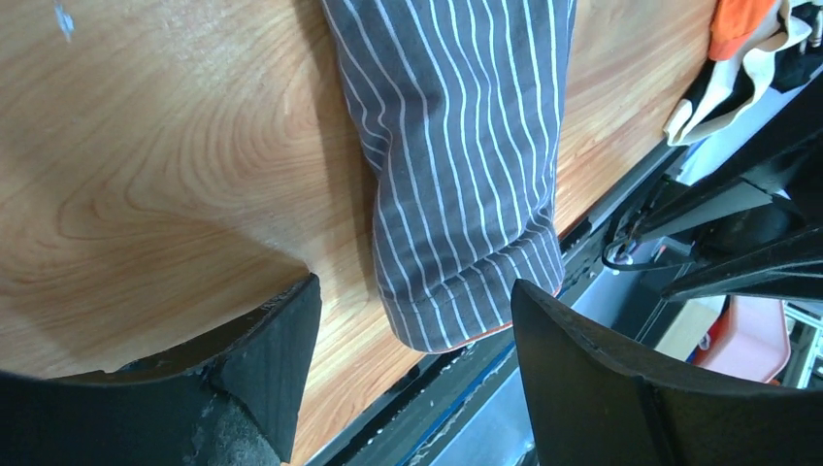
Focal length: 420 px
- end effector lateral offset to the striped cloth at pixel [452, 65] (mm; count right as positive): +10
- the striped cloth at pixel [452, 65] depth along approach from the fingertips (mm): 25
